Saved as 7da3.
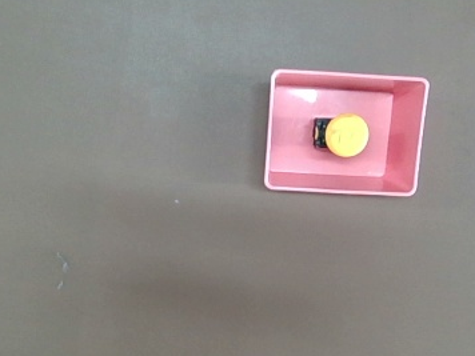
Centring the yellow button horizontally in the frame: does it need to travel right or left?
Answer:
left
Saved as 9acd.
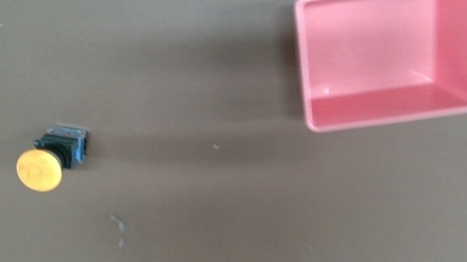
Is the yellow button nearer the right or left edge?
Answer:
left
